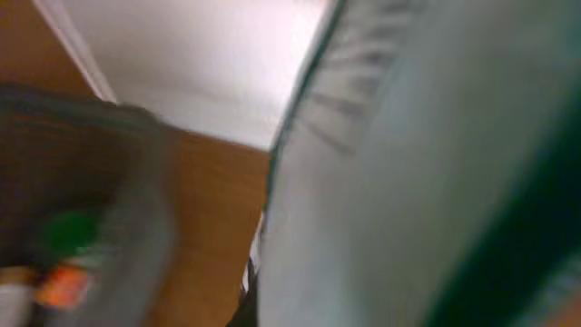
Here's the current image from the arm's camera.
quick q: the surface at (230, 139) farther from cam than the surface at (230, 306)?
1) Yes
2) No
-> 1
Which of the surface at (202, 92) or the surface at (61, 266) is the shorter distance from the camera?
1) the surface at (61, 266)
2) the surface at (202, 92)
-> 1
How far into the scene is the surface at (136, 44), counting from the camera?
1) 82 centimetres
2) 57 centimetres
-> 2
What depth would a depth sensor at the camera report for the surface at (165, 275)?
1) 51 centimetres
2) 82 centimetres
-> 1
What's the range from the camera to the surface at (187, 192)?
1) 62 centimetres
2) 9 centimetres
3) 33 centimetres
4) 17 centimetres
-> 1
Estimate the real-world distance between the surface at (187, 192) and the surface at (165, 275).
1) 11 centimetres
2) 17 centimetres
-> 2
